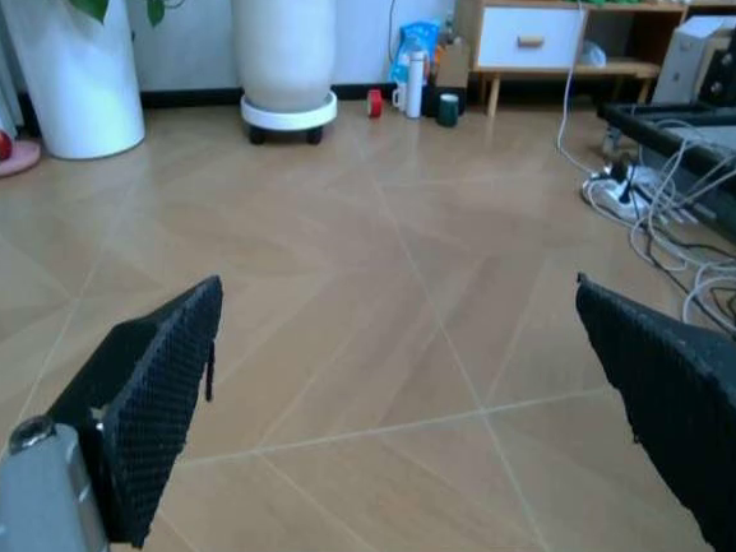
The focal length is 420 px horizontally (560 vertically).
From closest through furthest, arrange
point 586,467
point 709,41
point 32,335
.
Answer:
1. point 586,467
2. point 32,335
3. point 709,41

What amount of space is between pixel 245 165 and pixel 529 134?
1.22 m

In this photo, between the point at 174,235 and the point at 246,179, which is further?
the point at 246,179

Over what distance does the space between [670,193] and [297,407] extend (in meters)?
1.31

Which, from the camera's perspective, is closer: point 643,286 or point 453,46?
point 643,286

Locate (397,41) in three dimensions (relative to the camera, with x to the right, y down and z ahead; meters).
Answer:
(0.146, -0.863, 2.045)

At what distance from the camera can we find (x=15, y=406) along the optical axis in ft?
2.34

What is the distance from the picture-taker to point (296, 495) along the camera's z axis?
0.63 meters

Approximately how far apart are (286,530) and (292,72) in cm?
124.7

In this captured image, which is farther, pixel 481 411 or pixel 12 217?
pixel 12 217

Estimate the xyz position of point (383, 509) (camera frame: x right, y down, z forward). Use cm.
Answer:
(2.4, 26.6, 62.7)

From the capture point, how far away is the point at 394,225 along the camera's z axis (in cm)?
123.2

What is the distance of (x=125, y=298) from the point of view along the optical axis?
0.94m

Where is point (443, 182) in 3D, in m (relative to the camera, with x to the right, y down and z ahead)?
(0.263, -0.242, 1.450)

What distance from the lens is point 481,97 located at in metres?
2.17

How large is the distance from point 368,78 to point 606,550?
1.85 metres

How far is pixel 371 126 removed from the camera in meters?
1.84

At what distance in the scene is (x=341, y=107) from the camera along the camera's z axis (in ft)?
6.61

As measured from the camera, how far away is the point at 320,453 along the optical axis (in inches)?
27.04

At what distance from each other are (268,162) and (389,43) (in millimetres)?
885

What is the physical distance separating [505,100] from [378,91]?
0.73 meters

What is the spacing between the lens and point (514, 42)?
1.85m

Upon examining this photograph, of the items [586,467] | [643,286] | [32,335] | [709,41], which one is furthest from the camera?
[709,41]
